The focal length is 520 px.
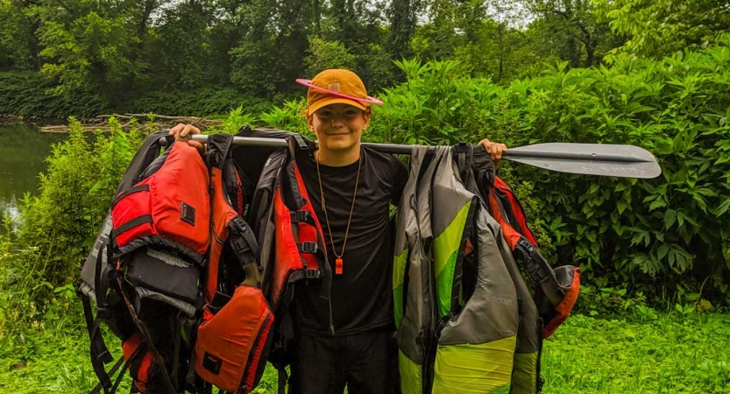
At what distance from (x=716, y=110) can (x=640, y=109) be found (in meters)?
0.63

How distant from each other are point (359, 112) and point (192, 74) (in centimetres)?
4913

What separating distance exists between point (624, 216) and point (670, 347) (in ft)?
3.88

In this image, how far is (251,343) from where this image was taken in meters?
2.01

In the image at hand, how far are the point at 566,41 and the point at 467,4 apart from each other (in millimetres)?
6442

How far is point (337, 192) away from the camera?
238cm

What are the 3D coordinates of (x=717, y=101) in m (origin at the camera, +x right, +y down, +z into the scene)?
(3.05, -0.83, 4.51)

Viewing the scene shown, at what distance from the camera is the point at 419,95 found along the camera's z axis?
4504mm

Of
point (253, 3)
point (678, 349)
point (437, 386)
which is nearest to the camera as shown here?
point (437, 386)

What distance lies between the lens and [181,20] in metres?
49.4

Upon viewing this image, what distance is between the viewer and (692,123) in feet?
14.6

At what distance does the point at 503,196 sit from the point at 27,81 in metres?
54.2

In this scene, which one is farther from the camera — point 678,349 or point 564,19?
point 564,19

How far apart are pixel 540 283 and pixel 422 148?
802mm

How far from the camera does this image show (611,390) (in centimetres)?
333

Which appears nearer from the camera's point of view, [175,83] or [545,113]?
[545,113]

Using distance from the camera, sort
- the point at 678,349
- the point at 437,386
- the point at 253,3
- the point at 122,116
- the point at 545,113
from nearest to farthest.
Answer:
the point at 437,386 < the point at 678,349 < the point at 545,113 < the point at 122,116 < the point at 253,3

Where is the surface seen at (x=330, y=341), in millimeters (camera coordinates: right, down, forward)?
(-151, 638, 2305)

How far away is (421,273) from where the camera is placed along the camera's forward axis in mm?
2105

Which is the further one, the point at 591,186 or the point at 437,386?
the point at 591,186

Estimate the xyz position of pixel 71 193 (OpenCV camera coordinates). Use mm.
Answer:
(-2477, -26, 4395)

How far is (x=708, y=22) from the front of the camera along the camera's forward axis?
844cm

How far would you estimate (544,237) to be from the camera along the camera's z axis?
14.5 ft
